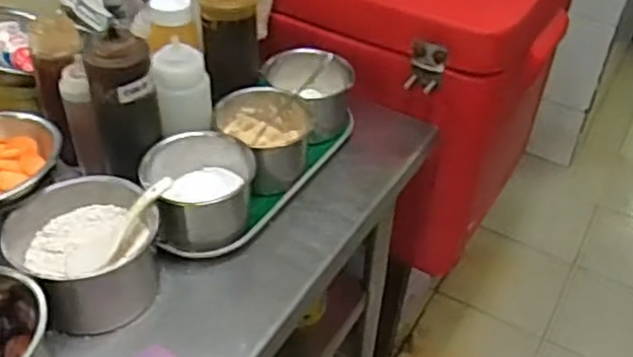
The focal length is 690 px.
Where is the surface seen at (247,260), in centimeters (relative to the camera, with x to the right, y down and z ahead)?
(-7.8, 9.3, 80.0)

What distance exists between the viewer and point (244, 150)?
78.3 centimetres

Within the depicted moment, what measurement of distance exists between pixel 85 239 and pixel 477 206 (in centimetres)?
77.1

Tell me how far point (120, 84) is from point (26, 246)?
187 mm

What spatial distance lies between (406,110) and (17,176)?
566 millimetres

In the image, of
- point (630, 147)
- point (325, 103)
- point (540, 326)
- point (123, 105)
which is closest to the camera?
point (123, 105)

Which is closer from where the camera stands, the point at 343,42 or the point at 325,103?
the point at 325,103

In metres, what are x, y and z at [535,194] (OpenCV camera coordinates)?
(0.662, 0.048, 2.068)

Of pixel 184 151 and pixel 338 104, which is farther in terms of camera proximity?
pixel 338 104

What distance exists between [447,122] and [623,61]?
1.930m

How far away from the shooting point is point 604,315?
74.67 inches

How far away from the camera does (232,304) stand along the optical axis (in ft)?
2.595

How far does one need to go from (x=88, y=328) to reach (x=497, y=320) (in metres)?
1.283

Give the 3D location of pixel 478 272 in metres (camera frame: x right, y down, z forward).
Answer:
(0.427, 0.247, 1.812)

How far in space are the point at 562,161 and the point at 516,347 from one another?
705 mm

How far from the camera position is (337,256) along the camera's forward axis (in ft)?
2.664

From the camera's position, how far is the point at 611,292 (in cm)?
192.8

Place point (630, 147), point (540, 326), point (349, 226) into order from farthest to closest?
point (630, 147)
point (540, 326)
point (349, 226)

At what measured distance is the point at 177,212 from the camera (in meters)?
0.770

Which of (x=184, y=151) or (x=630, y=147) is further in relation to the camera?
(x=630, y=147)

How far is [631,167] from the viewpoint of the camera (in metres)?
2.332

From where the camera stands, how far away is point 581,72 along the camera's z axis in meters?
1.997

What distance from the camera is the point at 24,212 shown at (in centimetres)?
71.3
